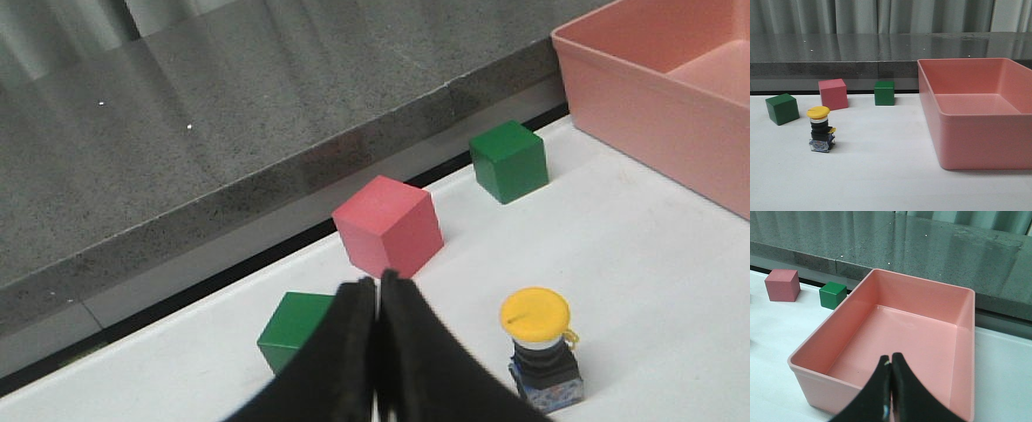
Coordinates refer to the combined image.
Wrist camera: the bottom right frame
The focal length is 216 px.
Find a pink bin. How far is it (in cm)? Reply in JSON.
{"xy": [882, 290], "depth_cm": 53.8}
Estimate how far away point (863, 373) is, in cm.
39.0
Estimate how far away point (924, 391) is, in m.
0.08
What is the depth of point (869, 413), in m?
0.06
